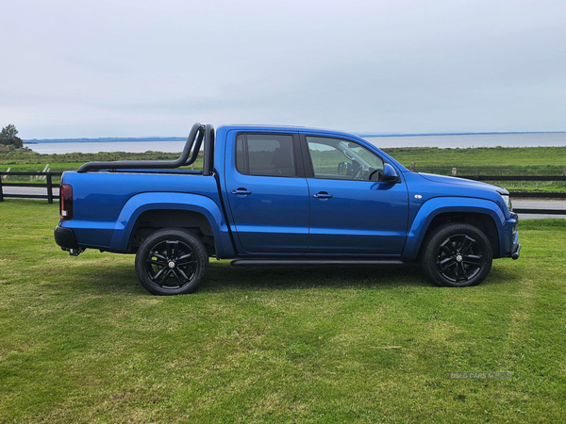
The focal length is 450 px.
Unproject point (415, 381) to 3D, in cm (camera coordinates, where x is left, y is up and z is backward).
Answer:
(-91, -117, -314)

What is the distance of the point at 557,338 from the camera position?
3.83 meters

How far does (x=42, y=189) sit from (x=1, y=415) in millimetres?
20294

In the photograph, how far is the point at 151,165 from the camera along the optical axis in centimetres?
534

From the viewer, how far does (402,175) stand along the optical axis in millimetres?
5371

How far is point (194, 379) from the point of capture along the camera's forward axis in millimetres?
3143

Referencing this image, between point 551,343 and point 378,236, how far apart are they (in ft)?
6.76

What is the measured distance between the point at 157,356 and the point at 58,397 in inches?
29.5

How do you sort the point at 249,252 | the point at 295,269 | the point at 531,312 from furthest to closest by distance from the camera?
the point at 295,269
the point at 249,252
the point at 531,312

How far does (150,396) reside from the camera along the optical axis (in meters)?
2.93

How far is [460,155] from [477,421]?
5244 cm

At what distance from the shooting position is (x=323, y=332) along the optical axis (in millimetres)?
3979

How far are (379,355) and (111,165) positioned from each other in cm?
372

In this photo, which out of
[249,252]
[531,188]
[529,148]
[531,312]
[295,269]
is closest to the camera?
[531,312]

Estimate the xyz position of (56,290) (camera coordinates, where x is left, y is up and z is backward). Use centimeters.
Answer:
(258, -90, -518)

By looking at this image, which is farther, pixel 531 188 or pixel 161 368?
pixel 531 188

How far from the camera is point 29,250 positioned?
7410mm

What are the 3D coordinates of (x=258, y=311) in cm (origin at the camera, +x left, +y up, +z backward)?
(25, -99, -451)

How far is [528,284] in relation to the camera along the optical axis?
18.1 ft

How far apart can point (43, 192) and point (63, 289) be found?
15827mm

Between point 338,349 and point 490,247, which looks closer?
point 338,349

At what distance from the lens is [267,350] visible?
3596 mm

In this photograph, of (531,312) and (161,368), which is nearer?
(161,368)
